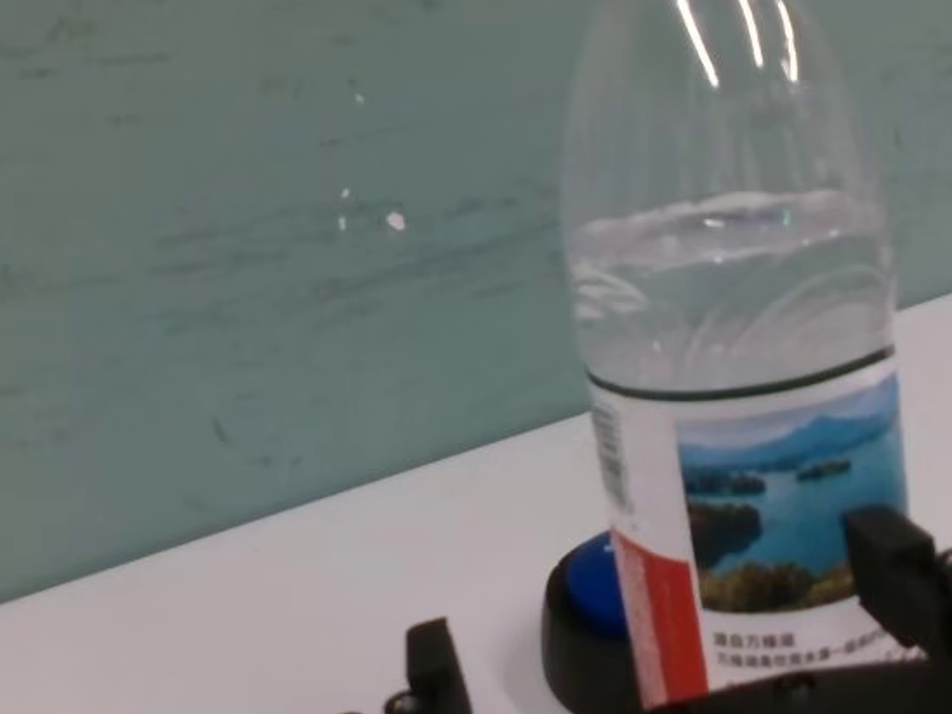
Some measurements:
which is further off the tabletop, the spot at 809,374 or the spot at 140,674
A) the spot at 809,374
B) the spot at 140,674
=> A
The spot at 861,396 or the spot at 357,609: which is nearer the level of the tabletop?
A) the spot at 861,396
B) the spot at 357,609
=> B
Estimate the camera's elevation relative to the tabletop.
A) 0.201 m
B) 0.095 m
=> A
